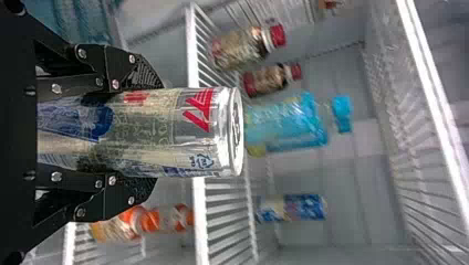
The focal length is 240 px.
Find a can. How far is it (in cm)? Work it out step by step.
Location: (163, 133)
Edge pixels: (139, 91), (141, 176)
Apparent size = √((141 − 139)² + (176 − 91)²) = 85 px
Real size ≈ 5.0 cm
Depth = focal length × real size / apparent size = 240 × 5.0 / 85 = 14.1 cm
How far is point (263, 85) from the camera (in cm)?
52.9
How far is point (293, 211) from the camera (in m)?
0.436
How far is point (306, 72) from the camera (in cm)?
63.7
